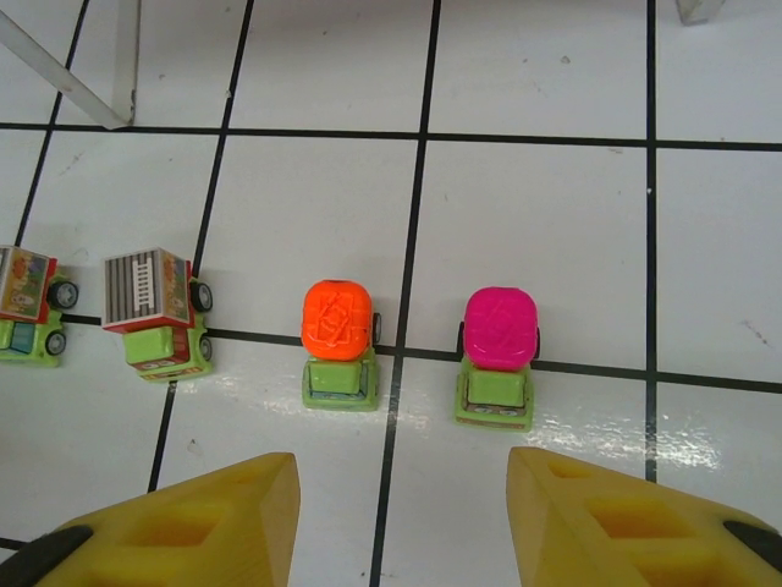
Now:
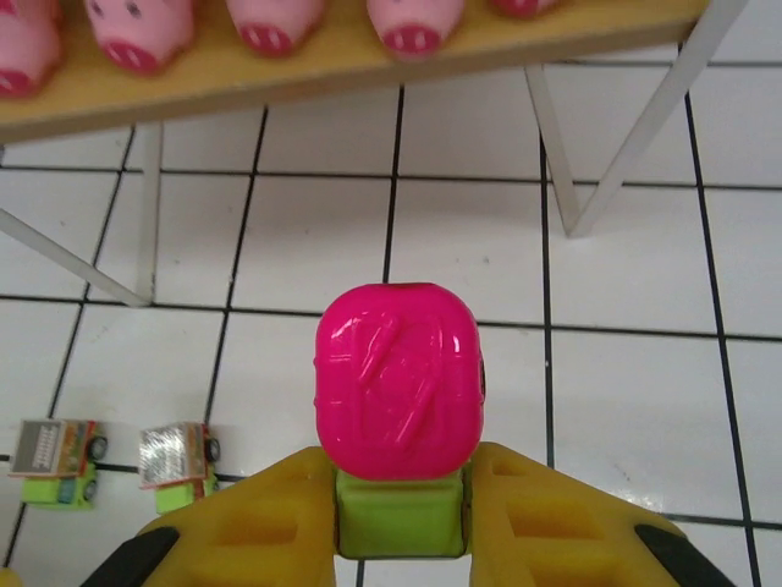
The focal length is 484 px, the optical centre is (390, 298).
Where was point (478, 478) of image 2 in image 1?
on the gripper
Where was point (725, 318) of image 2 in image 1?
out of view
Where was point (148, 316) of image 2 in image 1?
[127, 141]
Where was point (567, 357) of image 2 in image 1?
[678, 182]
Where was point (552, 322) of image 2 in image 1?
[658, 137]
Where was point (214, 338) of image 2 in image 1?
[207, 166]
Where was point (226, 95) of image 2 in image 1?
out of view
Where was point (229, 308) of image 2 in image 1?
[225, 130]
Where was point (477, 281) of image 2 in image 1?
[552, 87]
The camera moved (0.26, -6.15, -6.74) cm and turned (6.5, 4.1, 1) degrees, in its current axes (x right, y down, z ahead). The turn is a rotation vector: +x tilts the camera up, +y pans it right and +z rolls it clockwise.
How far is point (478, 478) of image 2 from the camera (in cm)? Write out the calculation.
Match in image 1: it moves with the camera, so can't triangulate
Depth by eye ≈ 7.7 cm
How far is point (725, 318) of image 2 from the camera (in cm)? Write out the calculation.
Match in image 1: out of view, so can't triangulate
Depth by eye ≈ 28.3 cm
